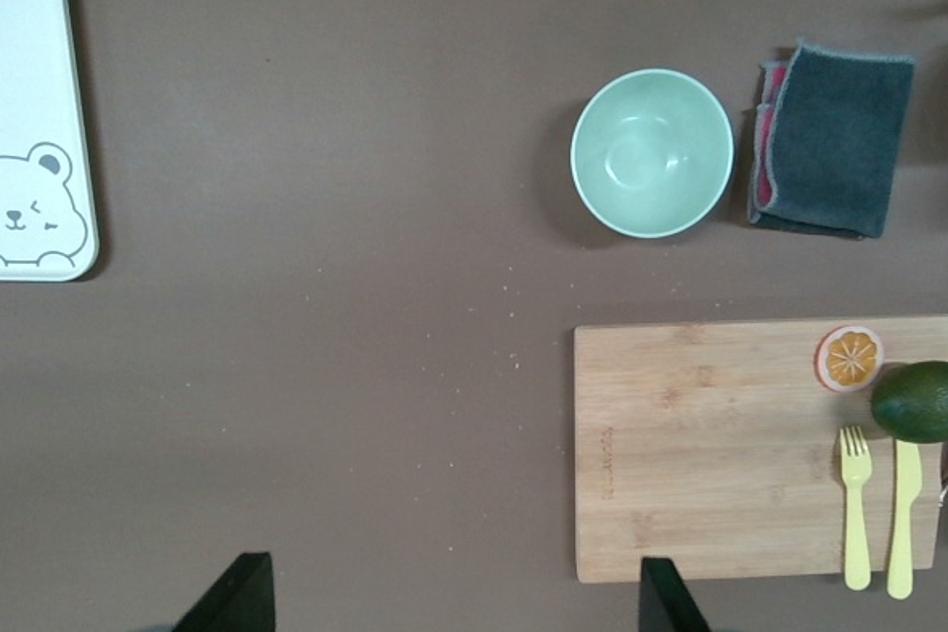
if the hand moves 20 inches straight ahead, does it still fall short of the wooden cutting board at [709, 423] no
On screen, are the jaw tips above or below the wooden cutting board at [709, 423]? below
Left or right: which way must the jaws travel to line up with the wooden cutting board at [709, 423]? right
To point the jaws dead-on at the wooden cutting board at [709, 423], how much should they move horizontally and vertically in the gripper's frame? 7.5 inches right and 2.0 inches down
